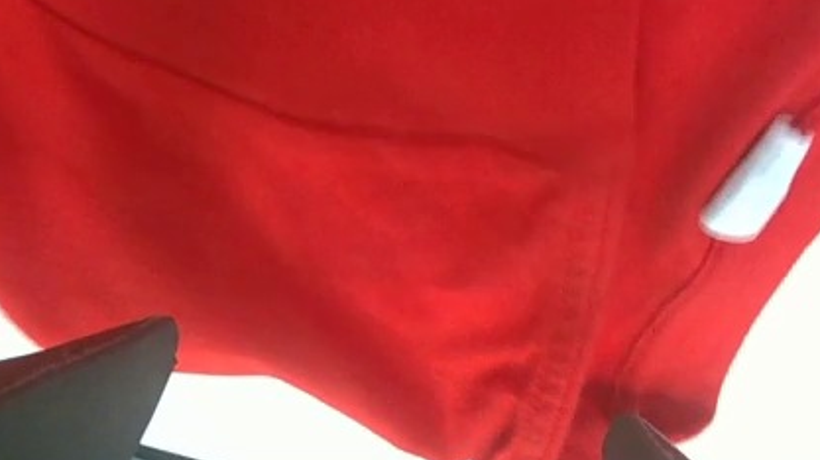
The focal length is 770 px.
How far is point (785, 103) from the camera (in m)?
0.151
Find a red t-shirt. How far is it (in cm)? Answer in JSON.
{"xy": [364, 168], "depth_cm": 16.5}
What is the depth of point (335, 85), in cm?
15.0
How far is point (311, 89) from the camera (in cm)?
15.2
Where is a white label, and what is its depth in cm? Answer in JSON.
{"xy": [754, 177], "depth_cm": 15.8}
